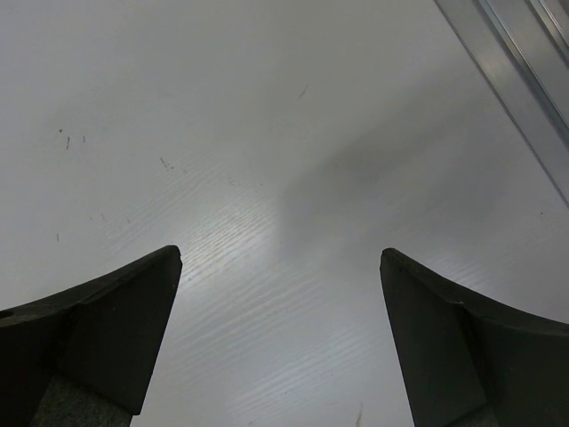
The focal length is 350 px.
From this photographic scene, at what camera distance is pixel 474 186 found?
25.5 centimetres

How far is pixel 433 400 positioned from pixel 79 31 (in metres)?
0.338

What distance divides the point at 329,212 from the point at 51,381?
214mm

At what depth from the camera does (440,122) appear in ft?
0.831

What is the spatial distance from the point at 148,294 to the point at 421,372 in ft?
0.298

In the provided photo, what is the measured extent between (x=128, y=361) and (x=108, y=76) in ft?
0.818

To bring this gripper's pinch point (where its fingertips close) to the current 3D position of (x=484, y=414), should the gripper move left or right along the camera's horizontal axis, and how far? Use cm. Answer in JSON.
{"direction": "right", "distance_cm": 4.6}

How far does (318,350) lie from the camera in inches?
10.99

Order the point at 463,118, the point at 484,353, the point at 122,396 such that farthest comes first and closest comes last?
the point at 463,118, the point at 122,396, the point at 484,353

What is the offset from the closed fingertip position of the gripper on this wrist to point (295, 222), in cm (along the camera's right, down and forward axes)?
(0.8, -1.0, 12.2)

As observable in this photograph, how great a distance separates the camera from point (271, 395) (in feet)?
0.941

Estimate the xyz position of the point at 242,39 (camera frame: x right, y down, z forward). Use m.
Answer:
(-0.038, -0.130, 0.263)

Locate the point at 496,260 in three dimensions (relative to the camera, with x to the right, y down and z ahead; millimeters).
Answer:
(152, 37, 258)

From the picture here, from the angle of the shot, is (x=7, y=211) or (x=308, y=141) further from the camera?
(x=7, y=211)

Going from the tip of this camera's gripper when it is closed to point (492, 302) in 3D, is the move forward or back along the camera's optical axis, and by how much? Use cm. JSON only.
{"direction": "back", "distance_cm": 6.0}

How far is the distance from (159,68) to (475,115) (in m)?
0.241

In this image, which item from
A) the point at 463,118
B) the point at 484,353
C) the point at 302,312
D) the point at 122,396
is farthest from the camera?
the point at 302,312

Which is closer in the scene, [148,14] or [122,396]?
[122,396]

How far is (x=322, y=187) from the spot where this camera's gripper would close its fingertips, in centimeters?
12.7

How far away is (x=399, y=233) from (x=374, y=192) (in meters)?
0.036

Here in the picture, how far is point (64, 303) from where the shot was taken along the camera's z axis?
0.085 m

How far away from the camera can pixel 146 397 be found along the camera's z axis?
11.78 inches

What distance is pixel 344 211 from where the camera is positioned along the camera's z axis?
26.7 centimetres

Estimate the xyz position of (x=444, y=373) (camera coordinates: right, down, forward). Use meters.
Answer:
(0.038, 0.041, 0.087)

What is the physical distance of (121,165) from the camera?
11.11 inches

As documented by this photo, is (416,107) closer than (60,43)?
Yes

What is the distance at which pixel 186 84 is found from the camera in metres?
0.270
